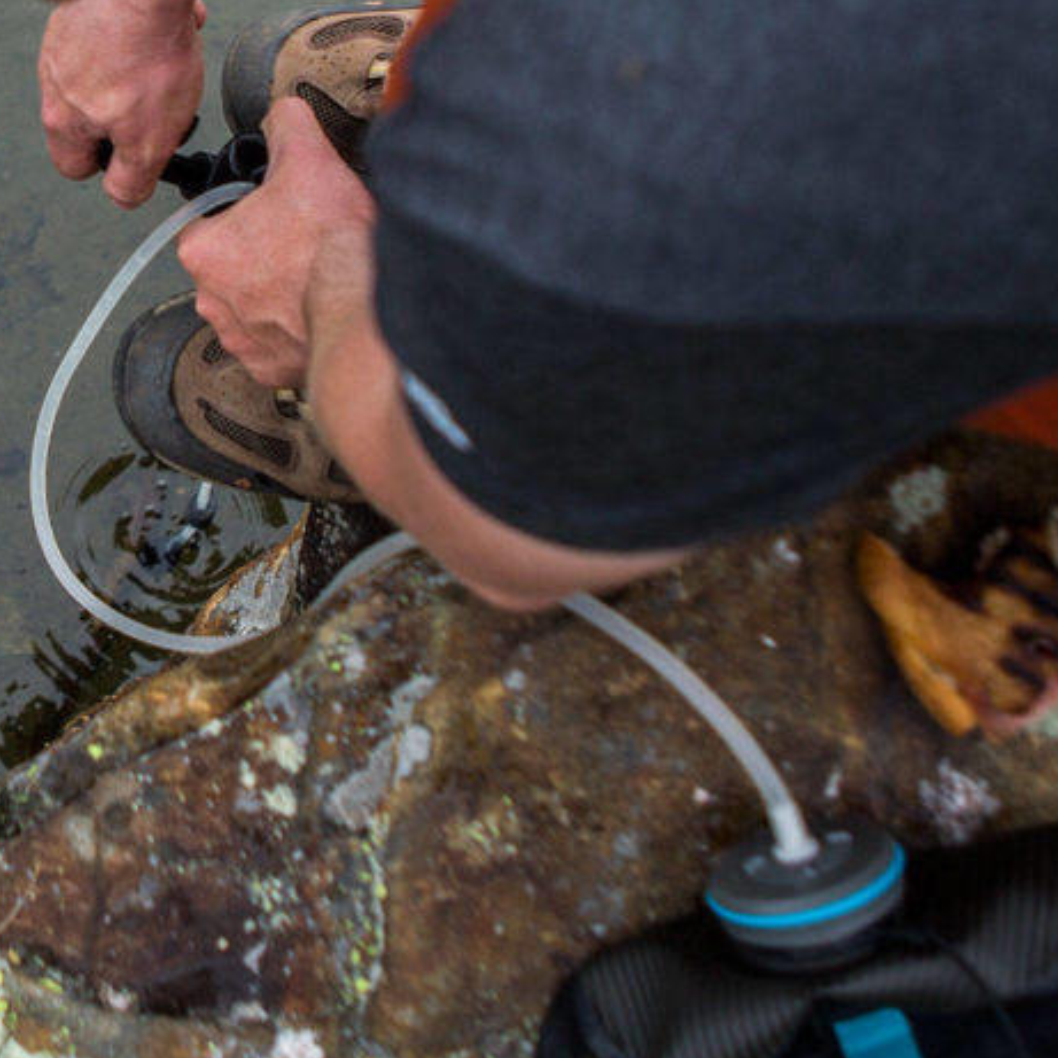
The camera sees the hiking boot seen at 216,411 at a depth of ninety-five centimetres.
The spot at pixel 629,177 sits fifty centimetres from the camera.
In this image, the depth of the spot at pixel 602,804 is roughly seventy-one centimetres.
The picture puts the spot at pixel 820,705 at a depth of seventy-one centimetres.
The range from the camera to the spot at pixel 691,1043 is sixty-three centimetres.
